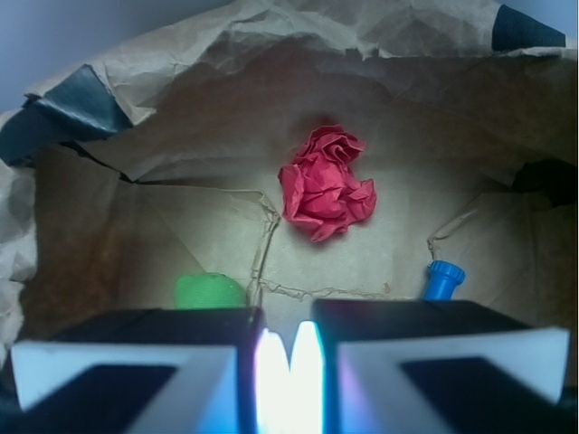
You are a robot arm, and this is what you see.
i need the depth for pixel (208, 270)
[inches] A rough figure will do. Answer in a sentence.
The z-distance from the camera to pixel (208, 270) is 7 in.
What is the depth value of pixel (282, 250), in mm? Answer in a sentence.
The camera is separated from pixel (282, 250) by 174 mm.
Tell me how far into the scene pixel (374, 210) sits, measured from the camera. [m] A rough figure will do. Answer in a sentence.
The camera sees pixel (374, 210) at a depth of 0.17 m.
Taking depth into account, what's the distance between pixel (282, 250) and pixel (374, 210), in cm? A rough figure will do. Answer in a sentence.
As the crow flies, pixel (282, 250) to pixel (374, 210) is 6 cm.
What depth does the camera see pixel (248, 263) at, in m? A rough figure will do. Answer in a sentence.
The camera sees pixel (248, 263) at a depth of 0.17 m.
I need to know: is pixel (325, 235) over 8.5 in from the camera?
No.
